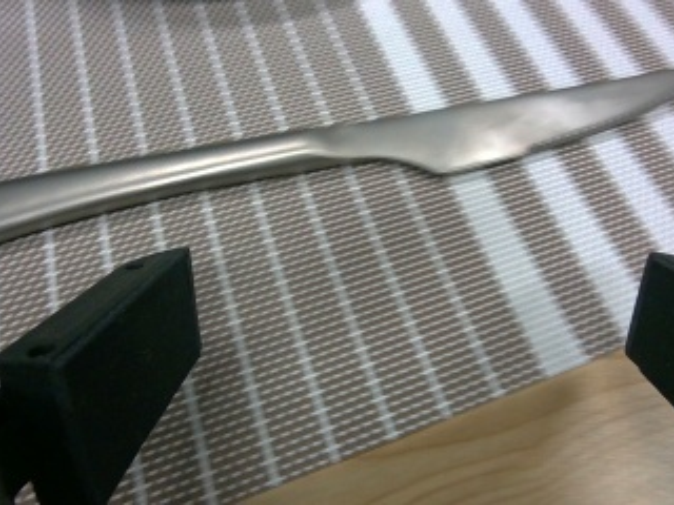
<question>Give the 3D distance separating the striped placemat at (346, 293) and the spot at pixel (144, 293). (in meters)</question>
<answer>Straight line: 0.050 meters.</answer>
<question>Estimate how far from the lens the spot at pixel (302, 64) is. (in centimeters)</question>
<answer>14.3 centimeters, roughly.</answer>
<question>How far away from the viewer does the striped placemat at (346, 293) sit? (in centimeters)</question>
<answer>The camera is 11.1 centimeters from the striped placemat at (346, 293).</answer>
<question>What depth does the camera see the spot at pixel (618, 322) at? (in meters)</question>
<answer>Looks like 0.107 meters.</answer>
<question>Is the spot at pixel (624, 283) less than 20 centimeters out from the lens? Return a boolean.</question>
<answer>True</answer>
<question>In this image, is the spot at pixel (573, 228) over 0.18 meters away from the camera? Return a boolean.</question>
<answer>False</answer>
